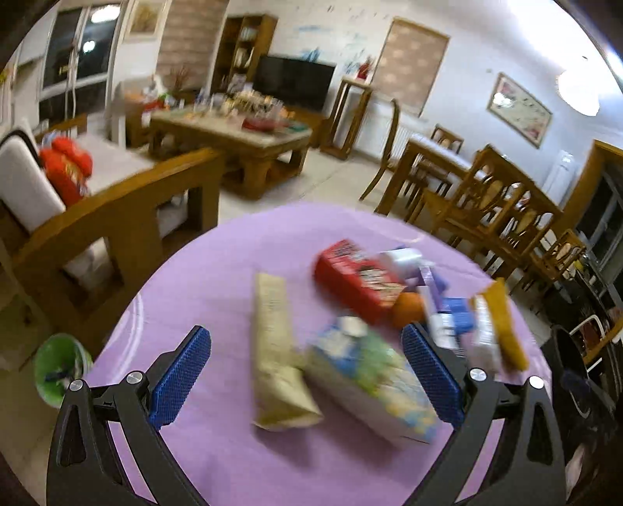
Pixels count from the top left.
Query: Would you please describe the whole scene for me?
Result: A gripper with two blue-padded fingers reaches over a table with a purple cover, which holds several packets, boxes and other small items. Behind it is a bright living area with wooden furniture, a television and framed pictures on pale walls. A green bin stands on the floor to the left.
Query: Distance of the purple table at pixel (218, 296) relative to the yellow packet at pixel (502, 323)?
Result: 14.0 inches
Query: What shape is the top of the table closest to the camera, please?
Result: Round
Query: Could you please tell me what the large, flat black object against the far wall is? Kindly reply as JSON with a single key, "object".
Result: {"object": "television"}
Query: If I drew a straight line from the wooden armchair at pixel (117, 226) to the blue-green carton at pixel (370, 382), how long would it be?
Result: 29.3 inches
